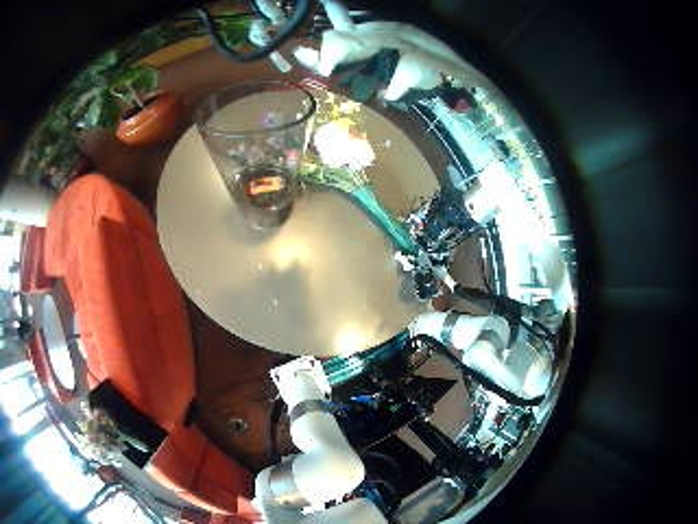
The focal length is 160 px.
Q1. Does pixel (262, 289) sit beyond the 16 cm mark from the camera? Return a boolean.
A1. true

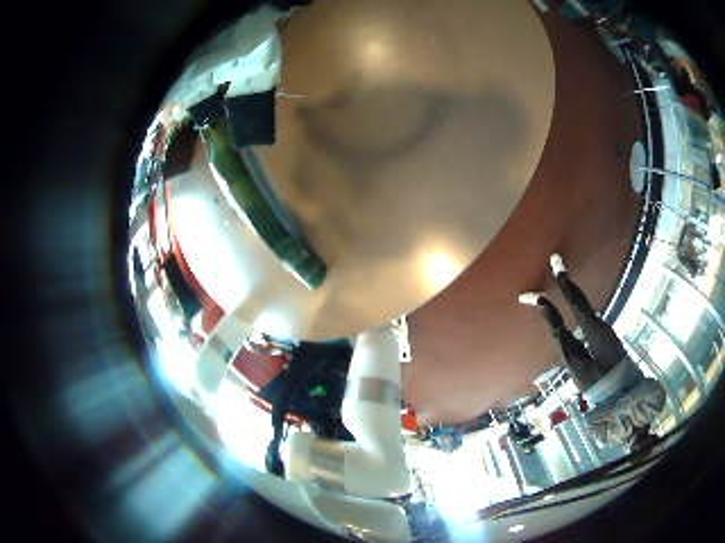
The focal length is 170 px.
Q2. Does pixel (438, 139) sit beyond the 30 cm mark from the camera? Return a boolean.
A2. false

